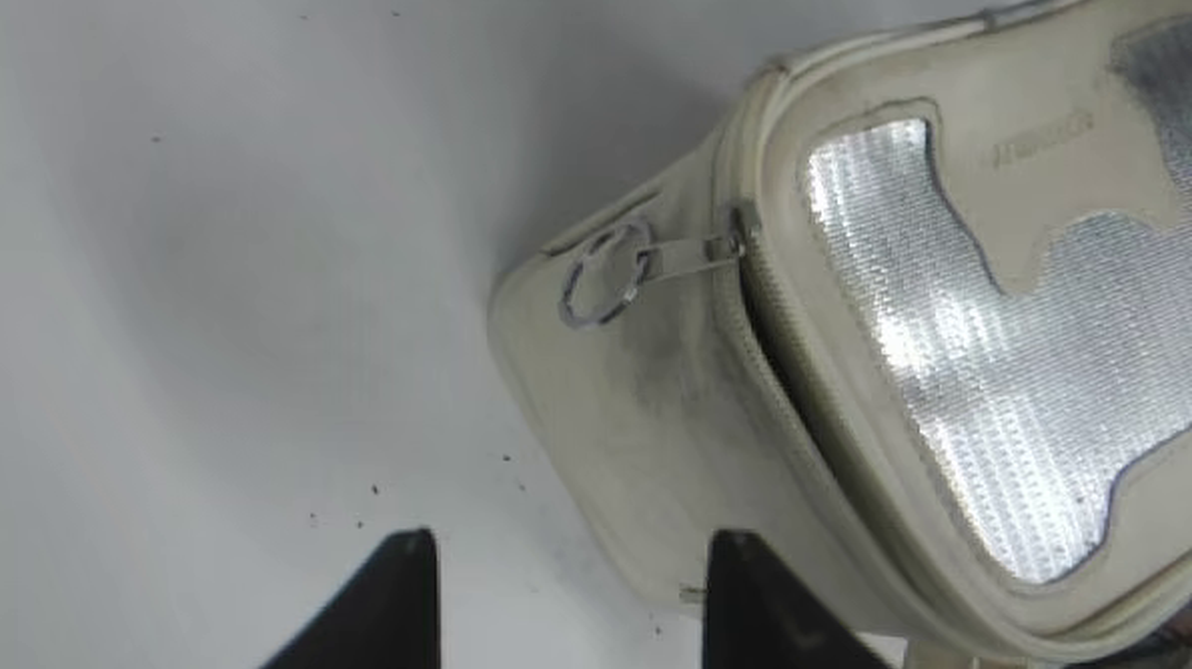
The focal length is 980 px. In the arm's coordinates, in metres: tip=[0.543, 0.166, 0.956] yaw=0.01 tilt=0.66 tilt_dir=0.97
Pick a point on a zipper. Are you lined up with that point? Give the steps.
Zipper: at (762, 299)
Where the gripper would land if lowered straight down: (293, 534)
Gap right in the picture ≈ 0.069 m
Gap up in the picture ≈ 0.052 m
Picture right, in the arm's axes = (cos(yaw), sin(yaw)) = (cos(0.01), sin(0.01)) = (1.000, 0.010)
Picture up, in the arm's axes = (-sin(yaw), cos(yaw)) = (-0.010, 1.000)
Move = gap right × picture right + gap up × picture up = 0.069 × (1.000, 0.010) + 0.052 × (-0.010, 1.000) = (0.068, 0.053) m
Target = tip + move = (0.543, 0.166) + (0.068, 0.053) = (0.611, 0.219) m
Distance to move = √(0.068² + 0.053²) = 0.086 m
Lined up (within 0.02 m)? 0.086 ≥ 0.02, so no
